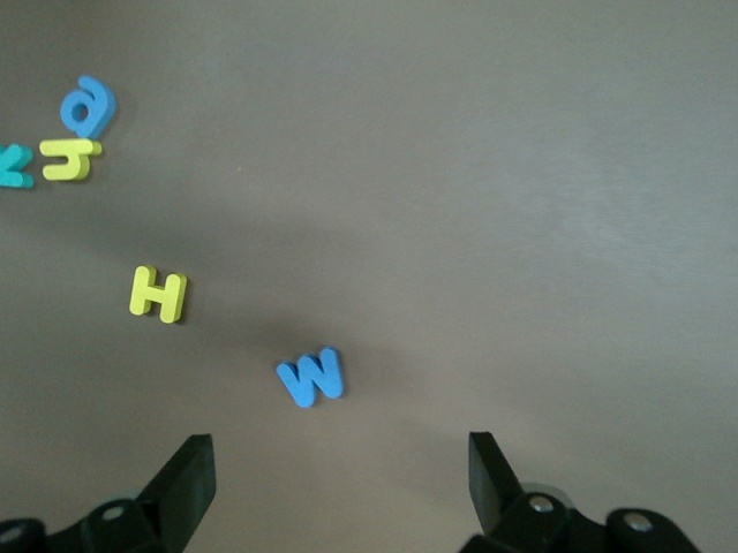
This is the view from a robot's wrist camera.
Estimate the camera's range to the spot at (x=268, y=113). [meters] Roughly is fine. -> 0.26 meters
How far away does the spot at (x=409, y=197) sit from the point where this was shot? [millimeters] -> 264 millimeters
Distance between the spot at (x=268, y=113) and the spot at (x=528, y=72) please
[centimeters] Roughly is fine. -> 15 centimeters
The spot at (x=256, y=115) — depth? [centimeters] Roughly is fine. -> 26 centimeters
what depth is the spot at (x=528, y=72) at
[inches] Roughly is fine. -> 10 inches
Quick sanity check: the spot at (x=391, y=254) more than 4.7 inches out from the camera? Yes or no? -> yes
